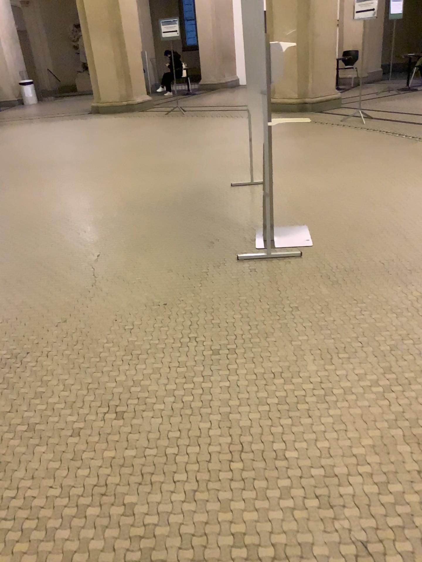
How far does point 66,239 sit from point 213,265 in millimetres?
1404

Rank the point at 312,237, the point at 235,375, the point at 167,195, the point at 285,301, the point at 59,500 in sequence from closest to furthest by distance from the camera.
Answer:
1. the point at 59,500
2. the point at 235,375
3. the point at 285,301
4. the point at 312,237
5. the point at 167,195

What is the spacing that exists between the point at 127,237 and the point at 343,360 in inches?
84.8

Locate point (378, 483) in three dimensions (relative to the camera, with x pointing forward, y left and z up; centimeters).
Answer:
(153, -55, -68)

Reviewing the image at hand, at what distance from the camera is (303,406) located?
1869mm

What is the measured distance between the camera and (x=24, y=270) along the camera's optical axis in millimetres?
3334

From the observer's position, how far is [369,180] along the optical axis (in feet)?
14.7

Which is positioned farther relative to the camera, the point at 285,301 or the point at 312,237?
the point at 312,237

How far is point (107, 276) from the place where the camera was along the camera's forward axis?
122 inches

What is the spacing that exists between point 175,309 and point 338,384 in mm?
1027

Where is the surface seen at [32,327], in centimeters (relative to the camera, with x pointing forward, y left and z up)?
(260, 99, -29)

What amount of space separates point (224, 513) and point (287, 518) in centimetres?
20

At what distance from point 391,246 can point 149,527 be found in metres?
2.40

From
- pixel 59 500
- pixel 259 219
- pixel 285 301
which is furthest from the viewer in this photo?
pixel 259 219

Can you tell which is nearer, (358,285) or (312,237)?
(358,285)

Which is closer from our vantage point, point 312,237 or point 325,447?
point 325,447

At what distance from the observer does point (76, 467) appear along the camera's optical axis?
66.5 inches

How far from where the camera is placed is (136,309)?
267 cm

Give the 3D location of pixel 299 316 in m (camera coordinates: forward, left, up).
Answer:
(2.46, -0.47, -0.22)

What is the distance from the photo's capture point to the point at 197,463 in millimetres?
1662

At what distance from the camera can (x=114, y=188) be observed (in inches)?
195

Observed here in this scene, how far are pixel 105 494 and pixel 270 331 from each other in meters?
1.12

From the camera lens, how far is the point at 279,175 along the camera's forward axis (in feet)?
16.1
